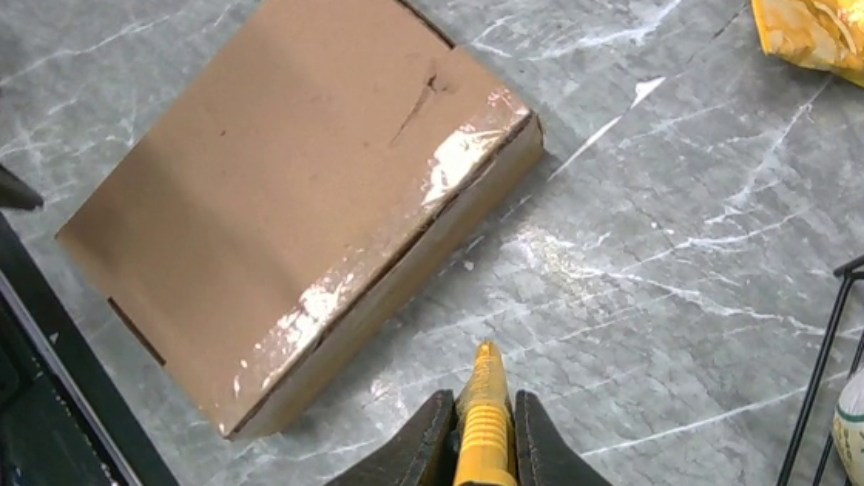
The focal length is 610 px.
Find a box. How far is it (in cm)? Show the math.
Pixel: (344, 142)
Edges: (151, 351), (442, 34)
Span in pixels = sqrt((442 - 151)**2 + (351 - 34)**2) = 430 px
Physical span ~ 25.7 cm
Distance = focal length * physical span / span in pixels = 610 * 25.7 / 430 = 36.5 cm
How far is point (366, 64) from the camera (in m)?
0.36
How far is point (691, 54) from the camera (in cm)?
38.9
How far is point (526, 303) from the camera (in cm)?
39.2
